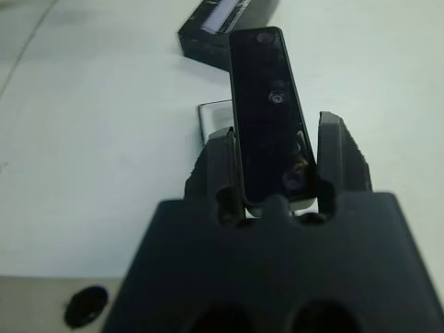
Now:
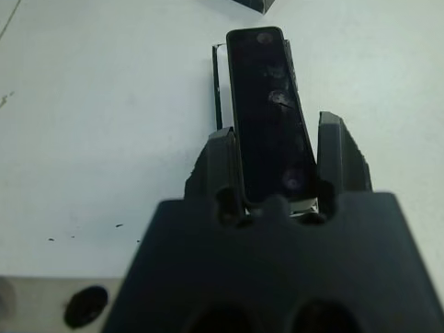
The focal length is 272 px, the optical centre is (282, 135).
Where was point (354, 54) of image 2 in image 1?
[316, 103]
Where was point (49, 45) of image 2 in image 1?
[41, 115]
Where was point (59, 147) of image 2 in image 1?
[55, 210]
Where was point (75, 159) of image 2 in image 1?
[72, 220]
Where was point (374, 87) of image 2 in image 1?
hidden
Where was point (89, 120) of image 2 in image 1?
[83, 181]
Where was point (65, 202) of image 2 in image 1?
[63, 262]
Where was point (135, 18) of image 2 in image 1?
[123, 86]
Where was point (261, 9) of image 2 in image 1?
hidden
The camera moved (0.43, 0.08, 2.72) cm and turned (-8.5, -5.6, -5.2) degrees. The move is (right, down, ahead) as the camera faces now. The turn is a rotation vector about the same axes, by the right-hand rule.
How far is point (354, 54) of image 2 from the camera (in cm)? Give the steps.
Match in image 1: (316, 103)
Lens distortion: small
With the camera's turn undone = (316, 103) rotated by (8.5, 5.6, 5.2) degrees = (350, 65)
Shift in y = 65 − 54 = 11 px
Pixels from centre = 65 − 135 = -70 px
Depth = (focal length × move down − pixels from centre × move ahead) ÷ shift = (272 × 0.08 − (-70) × 2.72) ÷ 11 = (21.76 − (-190.4)) ÷ 11 = 212.16 ÷ 11 = 19.3 cm
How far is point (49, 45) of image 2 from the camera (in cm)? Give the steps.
Match in image 1: (41, 115)
Lens distortion: small
With the camera's turn undone = (41, 115) rotated by (8.5, 5.6, 5.2) degrees = (84, 57)
Shift in x = 84 − 49 = 35 px
Pixels from centre = 84 − 282 = -198 px
Depth = (focal length × move right − pixels from centre × move ahead) ÷ shift = (272 × 0.43 − (-198) × 2.72) ÷ 35 = (116.96 − (-538.56)) ÷ 35 = 655.52 ÷ 35 = 18.7 cm
